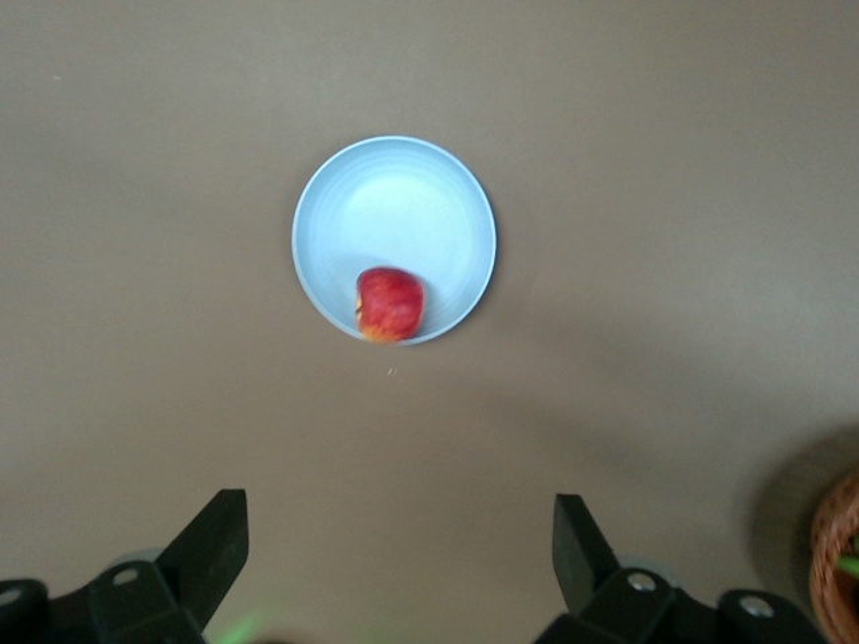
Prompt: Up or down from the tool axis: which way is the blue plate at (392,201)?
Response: up

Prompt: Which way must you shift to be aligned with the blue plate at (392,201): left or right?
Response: left

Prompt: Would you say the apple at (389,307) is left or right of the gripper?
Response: left

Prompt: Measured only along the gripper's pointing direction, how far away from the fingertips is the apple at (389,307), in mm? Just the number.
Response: 311

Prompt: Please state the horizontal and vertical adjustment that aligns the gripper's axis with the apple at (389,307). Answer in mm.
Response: left 30; up 53

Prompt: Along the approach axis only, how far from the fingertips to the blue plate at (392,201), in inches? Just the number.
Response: 14.5

